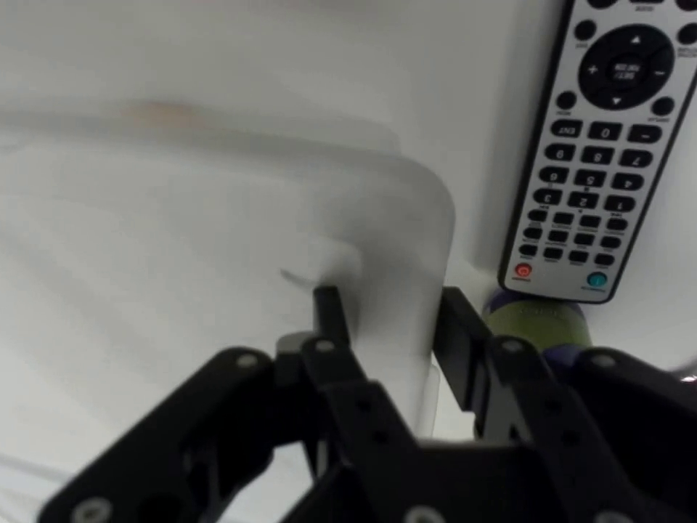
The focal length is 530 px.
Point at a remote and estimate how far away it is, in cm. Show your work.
Pixel: (610, 146)
Endpoints: (541, 121), (666, 160)
Span in pixels = sqrt((666 - 541)**2 + (160 - 121)**2) = 131 px
True span ~ 5.1 cm
Distance = focal length * true span / span in pixels = 530 * 5.1 / 131 = 20.6 cm
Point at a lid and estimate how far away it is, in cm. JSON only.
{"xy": [111, 254], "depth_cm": 17.9}
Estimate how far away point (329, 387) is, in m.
0.10
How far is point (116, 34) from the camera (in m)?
0.26
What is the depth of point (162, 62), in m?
0.26
